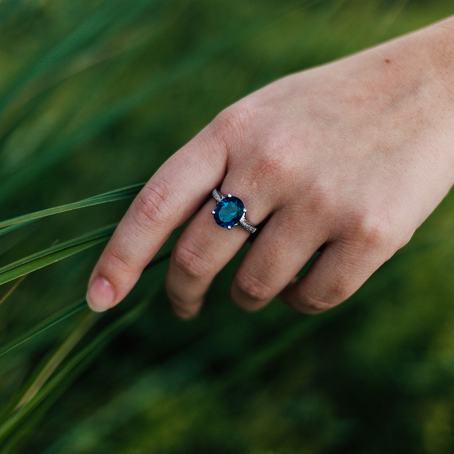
camera range to the ring: 21.6 centimetres
